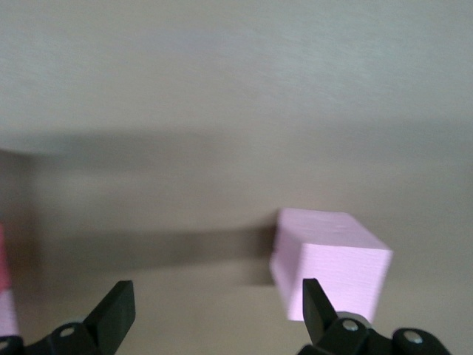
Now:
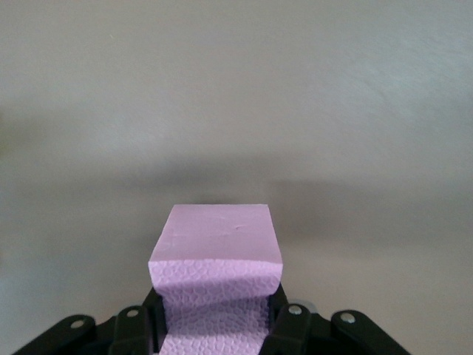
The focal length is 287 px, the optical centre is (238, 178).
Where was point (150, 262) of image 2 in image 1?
moved
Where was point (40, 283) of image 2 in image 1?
out of view
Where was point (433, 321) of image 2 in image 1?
[221, 199]
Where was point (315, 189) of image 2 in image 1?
[98, 14]
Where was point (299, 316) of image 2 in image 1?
on the gripper
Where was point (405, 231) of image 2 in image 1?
[201, 88]
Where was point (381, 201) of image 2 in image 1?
[178, 45]
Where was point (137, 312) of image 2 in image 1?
on the gripper
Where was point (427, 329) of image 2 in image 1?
[215, 208]
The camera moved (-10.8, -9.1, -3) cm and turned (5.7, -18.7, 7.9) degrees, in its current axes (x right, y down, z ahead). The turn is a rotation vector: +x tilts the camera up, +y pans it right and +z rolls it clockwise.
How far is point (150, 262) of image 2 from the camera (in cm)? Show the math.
Match in image 1: it moved, so can't triangulate
Estimated depth ≈ 11.8 cm
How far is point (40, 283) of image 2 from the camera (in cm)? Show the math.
Match in image 1: out of view, so can't triangulate
Estimated depth ≈ 34.6 cm
